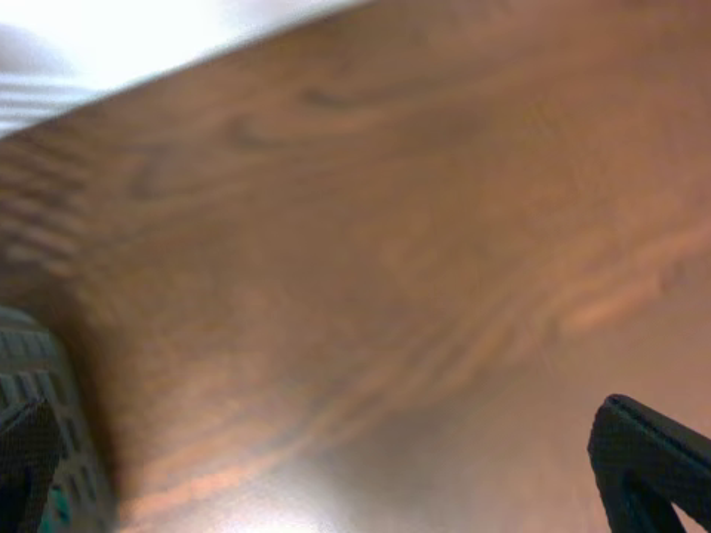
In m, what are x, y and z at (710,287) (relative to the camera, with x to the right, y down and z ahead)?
(0.304, 0.018, 0.427)

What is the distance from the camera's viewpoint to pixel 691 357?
1.371 ft

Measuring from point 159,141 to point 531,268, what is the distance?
13.38 inches

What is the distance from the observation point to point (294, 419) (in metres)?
0.389

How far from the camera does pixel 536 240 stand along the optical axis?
1.384ft

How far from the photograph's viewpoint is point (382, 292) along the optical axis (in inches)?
16.02

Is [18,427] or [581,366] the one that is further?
[581,366]

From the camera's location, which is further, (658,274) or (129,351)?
(658,274)

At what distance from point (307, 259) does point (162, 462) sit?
20.2cm

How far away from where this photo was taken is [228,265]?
40.1 cm

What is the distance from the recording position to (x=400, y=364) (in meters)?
0.400

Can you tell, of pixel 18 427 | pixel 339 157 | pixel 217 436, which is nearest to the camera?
pixel 18 427

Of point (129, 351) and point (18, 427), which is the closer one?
point (18, 427)

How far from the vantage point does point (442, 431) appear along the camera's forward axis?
39.6 centimetres

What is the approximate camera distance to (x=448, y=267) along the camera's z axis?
0.414m

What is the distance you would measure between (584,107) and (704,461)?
0.435 m

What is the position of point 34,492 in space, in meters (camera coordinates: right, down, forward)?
(-0.060, 0.042, 0.085)

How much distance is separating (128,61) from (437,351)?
0.353 m

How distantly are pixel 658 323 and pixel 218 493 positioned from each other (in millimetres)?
392

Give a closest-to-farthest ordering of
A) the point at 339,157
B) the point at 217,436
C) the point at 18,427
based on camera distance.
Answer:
1. the point at 18,427
2. the point at 217,436
3. the point at 339,157

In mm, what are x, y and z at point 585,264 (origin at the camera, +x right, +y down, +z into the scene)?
(197, -2, 422)

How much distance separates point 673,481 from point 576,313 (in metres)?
0.367

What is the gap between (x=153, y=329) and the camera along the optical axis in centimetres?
39.0
